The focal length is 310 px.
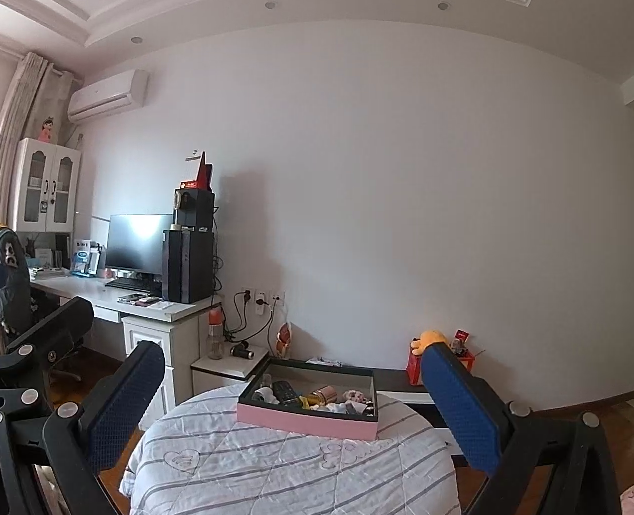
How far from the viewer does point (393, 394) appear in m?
1.32

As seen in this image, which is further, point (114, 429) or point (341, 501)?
point (341, 501)

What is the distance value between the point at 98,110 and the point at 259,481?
103.62 inches

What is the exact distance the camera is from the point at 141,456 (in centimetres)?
38.5

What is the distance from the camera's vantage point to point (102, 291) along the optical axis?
4.873 ft

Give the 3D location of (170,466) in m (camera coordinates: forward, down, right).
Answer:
(0.369, 0.340, -0.228)

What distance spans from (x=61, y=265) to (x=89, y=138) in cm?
111.5

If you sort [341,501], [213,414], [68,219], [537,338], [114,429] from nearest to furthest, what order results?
[114,429] → [341,501] → [213,414] → [537,338] → [68,219]

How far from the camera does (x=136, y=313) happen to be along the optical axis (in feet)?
4.07

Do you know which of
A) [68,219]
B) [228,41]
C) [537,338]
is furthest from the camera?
[68,219]

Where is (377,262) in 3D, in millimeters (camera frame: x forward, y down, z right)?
(1637, 28, 325)

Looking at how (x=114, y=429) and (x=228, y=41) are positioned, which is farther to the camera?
(x=228, y=41)

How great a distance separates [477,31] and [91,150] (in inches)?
121.44

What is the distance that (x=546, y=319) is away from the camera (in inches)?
58.94

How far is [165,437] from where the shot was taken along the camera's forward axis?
441mm

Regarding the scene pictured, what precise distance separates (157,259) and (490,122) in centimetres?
218.0

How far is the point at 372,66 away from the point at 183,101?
1290 millimetres

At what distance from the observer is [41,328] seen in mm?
88

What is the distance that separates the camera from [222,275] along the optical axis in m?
1.75

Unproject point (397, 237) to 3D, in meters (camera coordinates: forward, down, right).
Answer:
(1.622, -0.108, 0.434)

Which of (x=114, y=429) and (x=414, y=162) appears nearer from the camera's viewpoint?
(x=114, y=429)

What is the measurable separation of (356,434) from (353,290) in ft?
3.77

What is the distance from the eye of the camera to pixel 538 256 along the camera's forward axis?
150.6cm
